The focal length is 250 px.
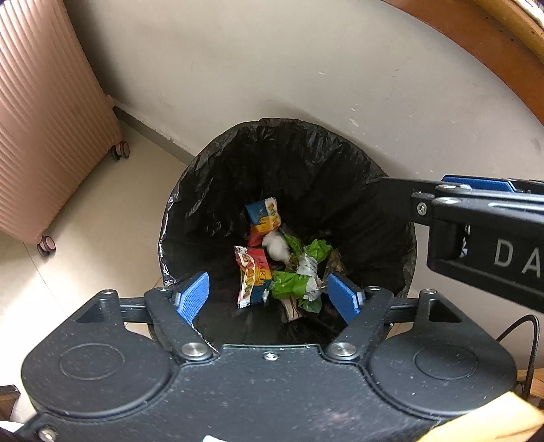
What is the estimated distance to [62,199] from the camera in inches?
21.86

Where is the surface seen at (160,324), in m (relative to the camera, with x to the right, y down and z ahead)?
(-0.035, 0.035, 0.070)

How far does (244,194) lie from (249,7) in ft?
0.88

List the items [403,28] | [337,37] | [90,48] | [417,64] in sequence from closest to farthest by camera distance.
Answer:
1. [403,28]
2. [417,64]
3. [337,37]
4. [90,48]

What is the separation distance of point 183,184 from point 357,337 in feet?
0.81

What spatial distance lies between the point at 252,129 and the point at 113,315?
27.7 centimetres

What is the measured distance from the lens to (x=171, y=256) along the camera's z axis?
24.5 cm

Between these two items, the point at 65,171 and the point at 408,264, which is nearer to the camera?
the point at 408,264

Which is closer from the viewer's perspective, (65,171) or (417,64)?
(417,64)

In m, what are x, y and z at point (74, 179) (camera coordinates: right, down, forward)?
(-0.566, -0.103, 0.567)

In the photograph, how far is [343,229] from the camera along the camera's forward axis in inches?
13.93

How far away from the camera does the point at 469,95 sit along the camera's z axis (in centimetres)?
16.2

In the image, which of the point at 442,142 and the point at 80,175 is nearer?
the point at 442,142

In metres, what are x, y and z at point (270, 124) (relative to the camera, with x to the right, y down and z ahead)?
(0.000, -0.116, 0.312)

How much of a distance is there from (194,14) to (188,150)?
1.345ft

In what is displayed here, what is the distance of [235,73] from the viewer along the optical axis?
334 millimetres

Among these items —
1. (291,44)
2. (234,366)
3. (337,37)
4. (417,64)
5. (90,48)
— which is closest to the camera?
(234,366)

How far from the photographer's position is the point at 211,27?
0.27 m

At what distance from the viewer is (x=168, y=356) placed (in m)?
0.05

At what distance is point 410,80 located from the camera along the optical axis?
19.6cm

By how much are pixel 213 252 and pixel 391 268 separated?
9.14 inches

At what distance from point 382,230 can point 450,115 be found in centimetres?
16.3

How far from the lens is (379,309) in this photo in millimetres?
80
